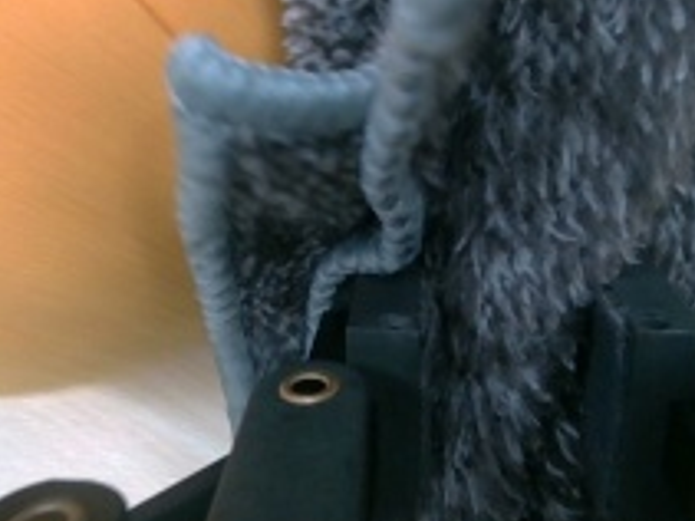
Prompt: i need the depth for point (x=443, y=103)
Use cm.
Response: Approx. 8.0 cm

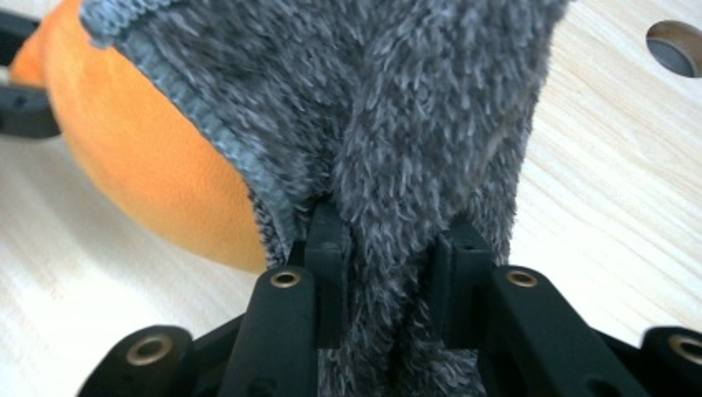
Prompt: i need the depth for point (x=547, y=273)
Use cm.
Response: Approx. 18.7 cm

